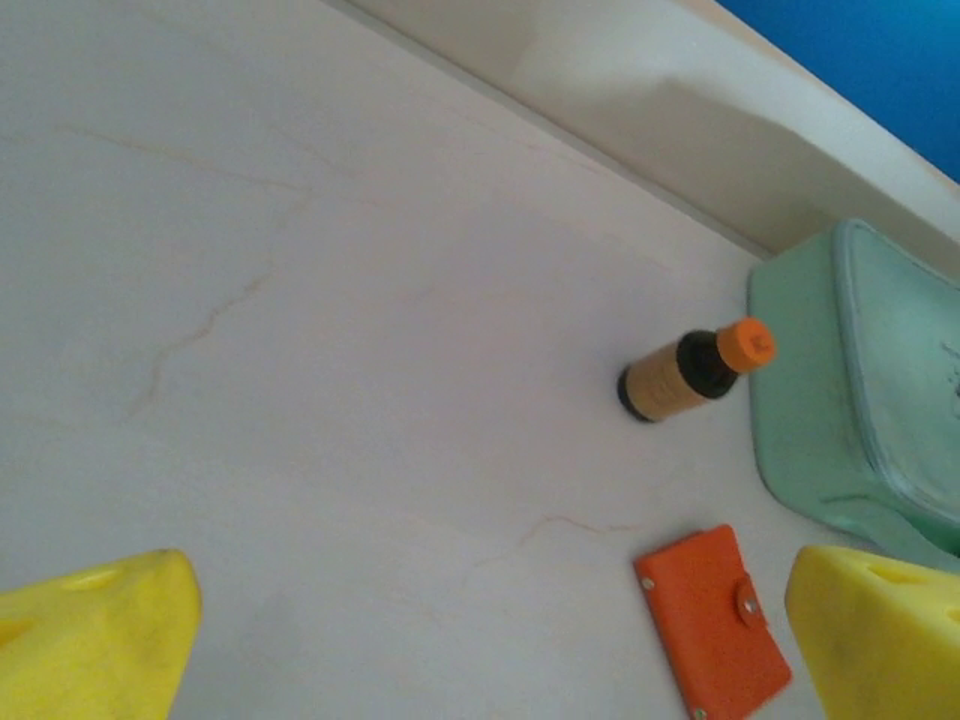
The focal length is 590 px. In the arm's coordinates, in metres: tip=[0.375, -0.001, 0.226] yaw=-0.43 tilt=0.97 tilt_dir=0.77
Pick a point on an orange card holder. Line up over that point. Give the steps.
Orange card holder: pixel (728, 663)
Going straight down, the gripper lands at: (271, 611)
Gap right in the image ≈ 0.259 m
Gap up in the image ≈ -0.028 m
Image right, in the arm's axes = (cos(yaw), sin(yaw)) = (cos(-0.43), sin(-0.43)) = (0.909, -0.417)
Image up, in the arm's axes = (-sin(yaw), cos(yaw)) = (0.417, 0.909)
Move = gap right × image right + gap up × image up = 0.259 × (0.909, -0.417) + (-0.028) × (0.417, 0.909) = (0.224, -0.133) m
Target = tip + move = (0.375, -0.001) + (0.224, -0.133) = (0.599, -0.134) m
Distance to move = √(0.224² + (-0.133)²) = 0.261 m
Already lined up (within 0.02 m)? 0.261 ≥ 0.02, so no
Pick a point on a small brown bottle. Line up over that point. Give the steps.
Small brown bottle: pixel (695, 371)
Going straight down, the gripper lands at: (271, 611)
Gap right in the image ≈ 0.208 m
Gap up in the image ≈ 0.129 m
Image right, in the arm's axes = (cos(yaw), sin(yaw)) = (cos(-0.43), sin(-0.43)) = (0.909, -0.417)
Image up, in the arm's axes = (-sin(yaw), cos(yaw)) = (0.417, 0.909)
Move = gap right × image right + gap up × image up = 0.208 × (0.909, -0.417) + 0.129 × (0.417, 0.909) = (0.243, 0.031) m
Target = tip + move = (0.375, -0.001) + (0.243, 0.031) = (0.618, 0.030) m
Distance to move = √(0.243² + 0.031²) = 0.245 m
Already lined up (within 0.02 m)? 0.245 ≥ 0.02, so no
